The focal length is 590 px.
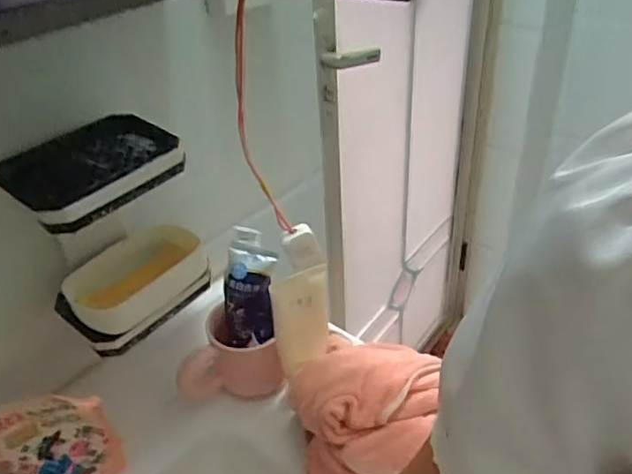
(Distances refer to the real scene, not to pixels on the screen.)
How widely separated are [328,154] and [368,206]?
0.342m

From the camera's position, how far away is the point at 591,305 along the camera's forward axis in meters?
0.191

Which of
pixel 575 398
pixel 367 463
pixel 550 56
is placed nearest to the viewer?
pixel 575 398

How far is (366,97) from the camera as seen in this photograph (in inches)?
37.49

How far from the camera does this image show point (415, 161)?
1358 millimetres

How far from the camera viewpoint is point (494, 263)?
1.537 meters

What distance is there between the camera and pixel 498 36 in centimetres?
115.4

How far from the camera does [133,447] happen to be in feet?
1.911

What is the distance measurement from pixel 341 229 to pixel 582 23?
0.660 metres

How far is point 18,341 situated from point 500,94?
3.387 feet

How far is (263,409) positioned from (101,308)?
20.9 cm

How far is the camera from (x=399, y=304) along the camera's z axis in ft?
4.279

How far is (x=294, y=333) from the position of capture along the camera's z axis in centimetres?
57.1

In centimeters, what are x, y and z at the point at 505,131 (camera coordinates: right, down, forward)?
(41.8, -23.2, 131.6)

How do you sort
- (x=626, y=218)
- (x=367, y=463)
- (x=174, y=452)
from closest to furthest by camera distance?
(x=626, y=218) → (x=367, y=463) → (x=174, y=452)

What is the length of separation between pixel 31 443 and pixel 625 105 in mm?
1545

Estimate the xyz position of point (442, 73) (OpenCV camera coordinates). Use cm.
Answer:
(24.9, -32.1, 117.0)

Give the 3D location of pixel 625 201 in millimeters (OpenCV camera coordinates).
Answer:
(95, -11, 183)

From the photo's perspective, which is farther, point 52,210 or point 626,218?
point 52,210

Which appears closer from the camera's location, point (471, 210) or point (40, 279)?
point (40, 279)

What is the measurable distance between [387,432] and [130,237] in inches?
11.73

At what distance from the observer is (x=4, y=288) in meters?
0.514

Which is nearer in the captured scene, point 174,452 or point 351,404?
point 351,404
